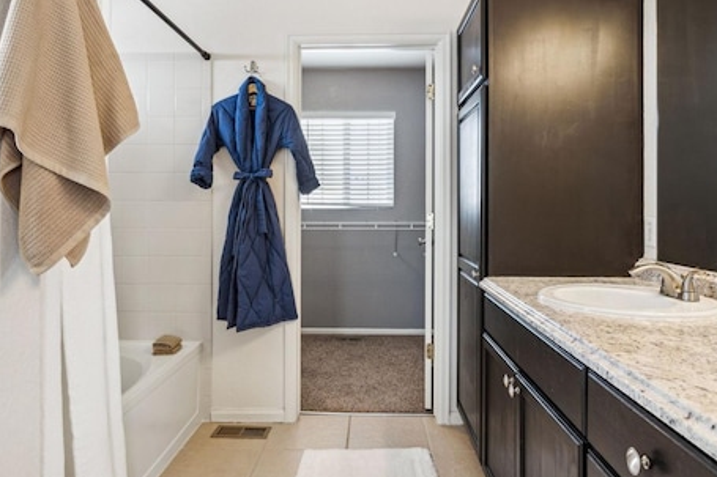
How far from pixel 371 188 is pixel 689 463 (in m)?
3.33

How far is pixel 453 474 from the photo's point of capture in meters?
1.88

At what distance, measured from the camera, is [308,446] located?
6.88 feet

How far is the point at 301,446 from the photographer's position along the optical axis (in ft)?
6.88

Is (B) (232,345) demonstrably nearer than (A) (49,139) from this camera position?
No

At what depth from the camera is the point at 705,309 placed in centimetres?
109

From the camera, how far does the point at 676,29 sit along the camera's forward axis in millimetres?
1443

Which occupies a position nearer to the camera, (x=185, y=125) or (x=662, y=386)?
(x=662, y=386)

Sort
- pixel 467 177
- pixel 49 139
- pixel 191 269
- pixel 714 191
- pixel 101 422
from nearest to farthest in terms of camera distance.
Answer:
pixel 49 139 < pixel 101 422 < pixel 714 191 < pixel 467 177 < pixel 191 269

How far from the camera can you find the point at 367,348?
3.51 metres

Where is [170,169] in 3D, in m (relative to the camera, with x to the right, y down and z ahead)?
(-1.01, -0.38, 2.27)

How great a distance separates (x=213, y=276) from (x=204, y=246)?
17cm

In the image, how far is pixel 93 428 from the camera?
1107mm

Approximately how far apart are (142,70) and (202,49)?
0.35m

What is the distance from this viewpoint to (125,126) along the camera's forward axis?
3.13 ft

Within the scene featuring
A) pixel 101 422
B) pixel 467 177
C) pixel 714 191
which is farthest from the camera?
pixel 467 177

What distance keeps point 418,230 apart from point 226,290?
206 centimetres

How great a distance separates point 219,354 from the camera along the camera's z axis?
2329 millimetres

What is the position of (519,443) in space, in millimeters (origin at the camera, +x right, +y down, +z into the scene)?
(468, 596, 1288)

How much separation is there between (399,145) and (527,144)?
2274 mm

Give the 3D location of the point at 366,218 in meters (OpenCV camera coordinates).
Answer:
(0.07, -0.19, 3.85)

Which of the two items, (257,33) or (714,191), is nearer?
(714,191)

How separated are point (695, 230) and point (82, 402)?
74.2 inches
